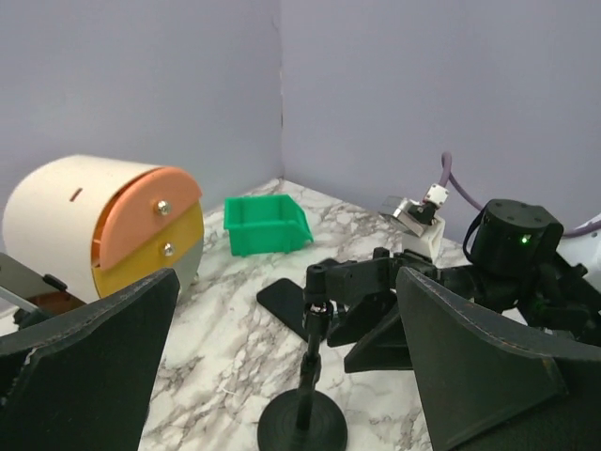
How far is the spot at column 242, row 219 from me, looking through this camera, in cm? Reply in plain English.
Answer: The spot at column 242, row 219 is at a depth of 83.6 cm.
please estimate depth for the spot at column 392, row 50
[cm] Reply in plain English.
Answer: From where the picture was taken, the spot at column 392, row 50 is about 76.7 cm away.
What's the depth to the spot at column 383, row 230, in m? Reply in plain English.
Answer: The spot at column 383, row 230 is at a depth of 0.859 m.
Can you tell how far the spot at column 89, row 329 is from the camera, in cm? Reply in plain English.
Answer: In this image, the depth of the spot at column 89, row 329 is roughly 8.8 cm.
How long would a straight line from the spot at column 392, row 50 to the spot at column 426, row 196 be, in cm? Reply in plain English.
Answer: The direct distance between the spot at column 392, row 50 and the spot at column 426, row 196 works out to 54.3 cm.
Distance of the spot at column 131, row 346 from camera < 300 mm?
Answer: yes
